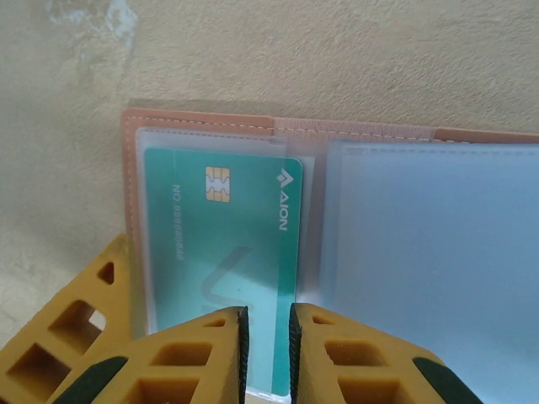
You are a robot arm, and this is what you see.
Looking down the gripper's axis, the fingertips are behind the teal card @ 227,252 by 0.021 m.
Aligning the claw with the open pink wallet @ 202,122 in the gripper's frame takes 0.023 m to the left and 0.046 m up.
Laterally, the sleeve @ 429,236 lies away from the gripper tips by 0.043 m to the right.
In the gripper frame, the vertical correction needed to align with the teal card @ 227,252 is 0.008 m up.
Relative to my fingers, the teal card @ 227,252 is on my left.
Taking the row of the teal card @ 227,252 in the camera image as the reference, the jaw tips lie below it.
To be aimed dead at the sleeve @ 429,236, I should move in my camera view up.
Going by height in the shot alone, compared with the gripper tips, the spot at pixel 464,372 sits lower.
